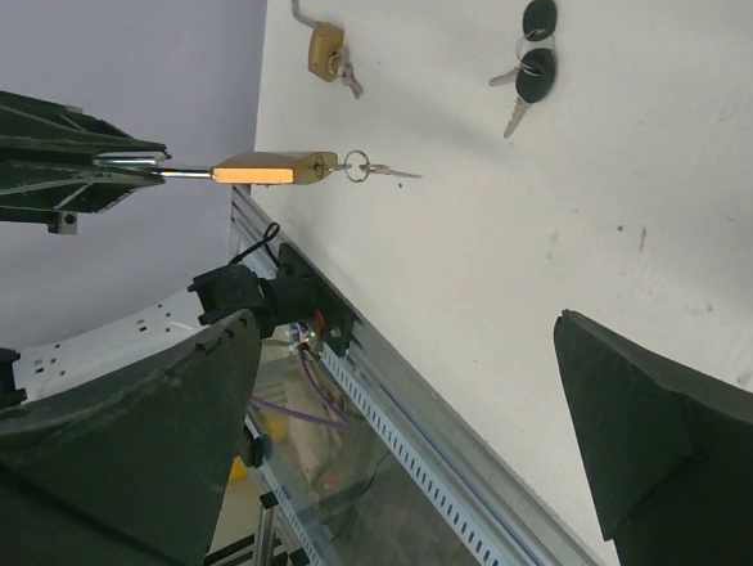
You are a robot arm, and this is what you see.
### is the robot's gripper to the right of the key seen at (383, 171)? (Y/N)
Y

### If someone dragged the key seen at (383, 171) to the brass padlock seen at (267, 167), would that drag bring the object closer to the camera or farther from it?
closer

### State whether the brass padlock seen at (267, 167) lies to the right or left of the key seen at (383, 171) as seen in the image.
left

